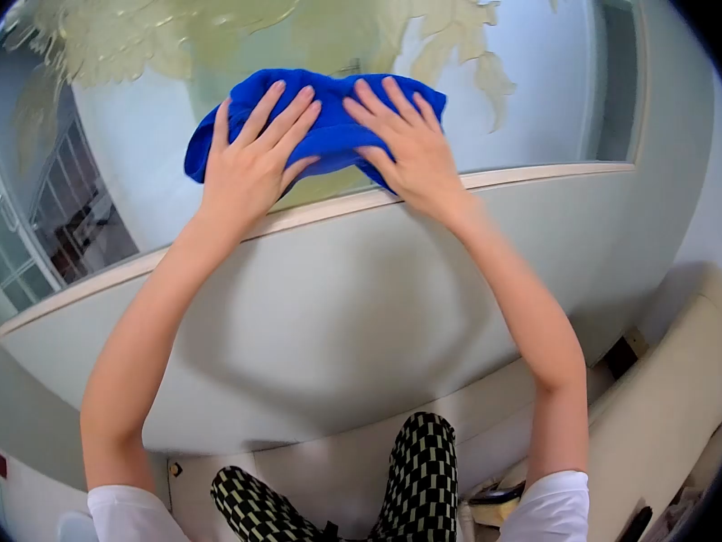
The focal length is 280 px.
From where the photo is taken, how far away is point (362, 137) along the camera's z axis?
0.803 ft

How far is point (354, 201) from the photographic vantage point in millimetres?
319

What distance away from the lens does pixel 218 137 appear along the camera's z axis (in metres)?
0.214

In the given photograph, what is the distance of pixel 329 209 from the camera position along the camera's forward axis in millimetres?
315

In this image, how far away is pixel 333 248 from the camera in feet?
1.112

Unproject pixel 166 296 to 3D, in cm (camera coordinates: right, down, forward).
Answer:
(-16.1, 2.1, 19.0)

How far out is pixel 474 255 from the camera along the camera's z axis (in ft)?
0.877

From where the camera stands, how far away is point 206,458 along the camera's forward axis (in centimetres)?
70.5

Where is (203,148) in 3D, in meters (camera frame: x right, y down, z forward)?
(-0.146, -0.116, 0.213)

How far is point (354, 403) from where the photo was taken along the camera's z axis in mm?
712

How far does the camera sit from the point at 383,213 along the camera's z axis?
1.093ft

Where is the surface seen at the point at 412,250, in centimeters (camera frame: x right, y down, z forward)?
(7.0, -2.7, 37.8)
